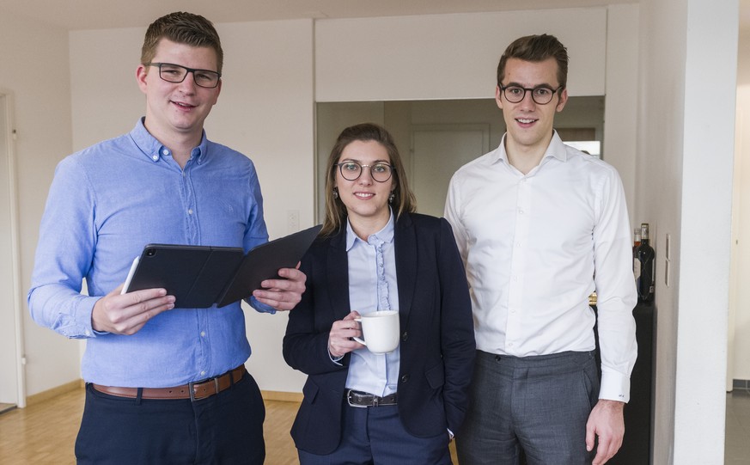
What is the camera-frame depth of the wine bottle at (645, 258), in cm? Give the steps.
Opposite edges: (644, 223), (644, 303)
True size parallel to the image plane: about 38.5 cm
Apparent size = 303 - 223 = 80 px
Focal length: about 660 px
Distance = focal length * true size / apparent size = 660 * 38.5 / 80 = 317.6 cm
